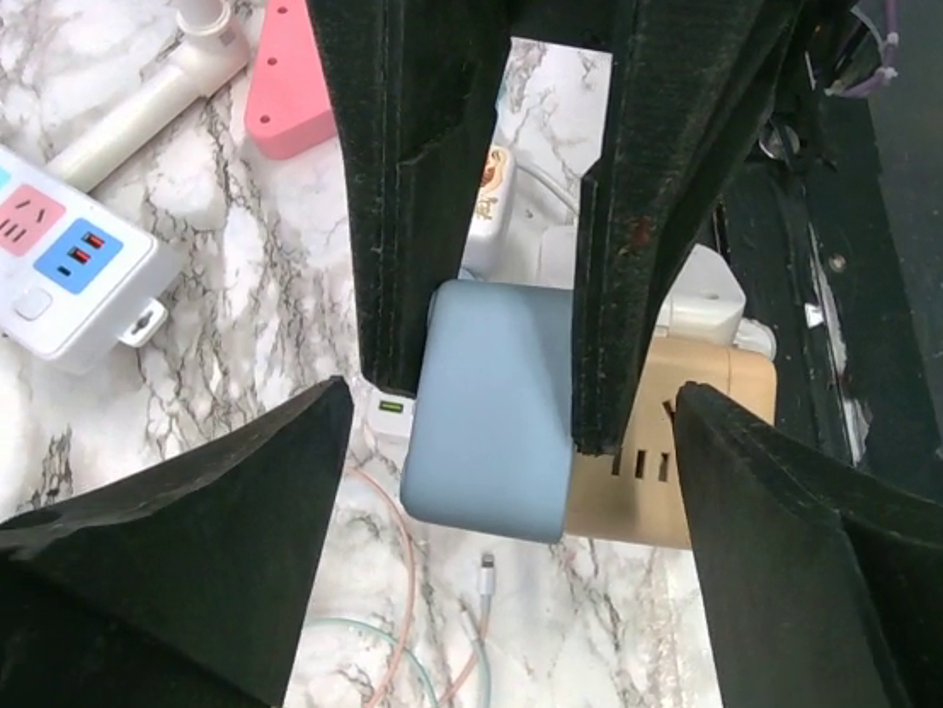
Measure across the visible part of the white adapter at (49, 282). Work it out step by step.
True size: about 7.9 cm
Edge pixels: (15, 339), (97, 203)
Apparent size = sqrt((97 - 15)^2 + (339 - 203)^2) = 159 px
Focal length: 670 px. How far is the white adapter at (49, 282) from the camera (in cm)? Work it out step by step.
Distance from the camera = focal length * true size / apparent size = 670 * 7.9 / 159 = 33.3 cm
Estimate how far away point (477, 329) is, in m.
0.11
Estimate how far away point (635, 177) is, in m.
0.09
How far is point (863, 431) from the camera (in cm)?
42.3
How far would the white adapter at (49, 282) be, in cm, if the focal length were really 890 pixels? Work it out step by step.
Distance from the camera = focal length * true size / apparent size = 890 * 7.9 / 159 = 44.2 cm
